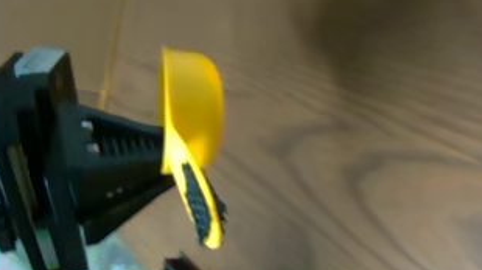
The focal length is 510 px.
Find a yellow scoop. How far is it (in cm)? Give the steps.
Position in the image: (190, 73)
Edges: (164, 148), (218, 147)
Span in the image = √((218 − 164)² + (148 − 147)²) = 54 px
Actual span ≈ 2.7 cm
Depth = focal length × actual span / span in the image = 510 × 2.7 / 54 = 25.5 cm
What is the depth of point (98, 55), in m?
0.807
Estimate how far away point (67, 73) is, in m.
0.300
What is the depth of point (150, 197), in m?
0.264
